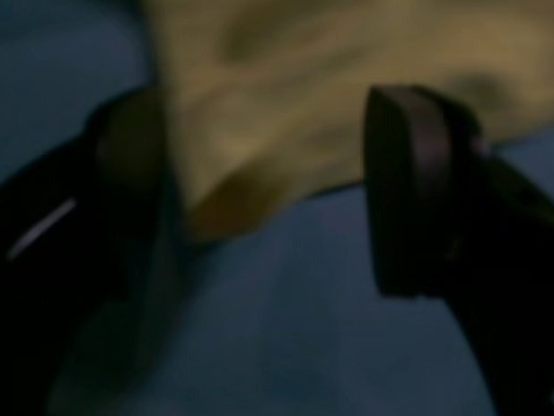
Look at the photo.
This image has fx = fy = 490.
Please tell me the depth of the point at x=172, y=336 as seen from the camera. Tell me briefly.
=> Its depth is about 15.5 centimetres.
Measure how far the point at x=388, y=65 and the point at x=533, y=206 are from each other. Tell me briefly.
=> Best guess: 8.7 centimetres.
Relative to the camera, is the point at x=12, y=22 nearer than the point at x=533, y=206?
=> nope
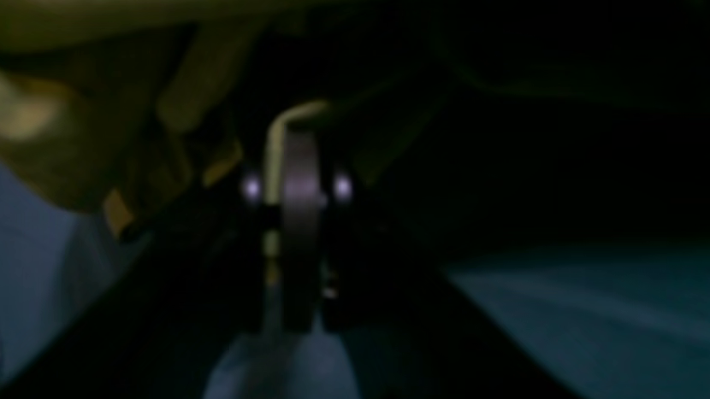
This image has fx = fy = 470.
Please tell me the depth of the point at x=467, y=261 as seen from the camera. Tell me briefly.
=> Its depth is about 15.0 centimetres.
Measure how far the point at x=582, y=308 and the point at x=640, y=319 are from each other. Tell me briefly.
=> Best guess: 1.3 centimetres.
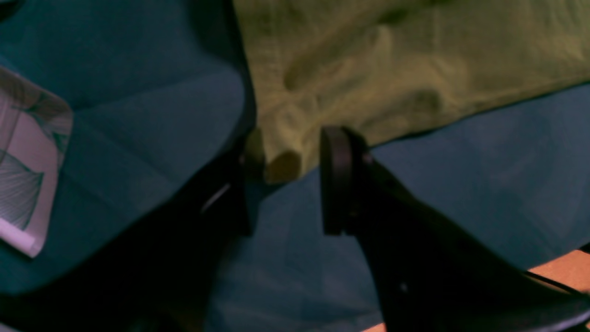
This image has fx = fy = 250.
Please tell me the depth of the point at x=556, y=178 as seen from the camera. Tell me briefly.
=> Its depth is about 15.3 centimetres.
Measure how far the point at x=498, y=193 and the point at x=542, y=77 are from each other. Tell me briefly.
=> Best guess: 7.3 centimetres.
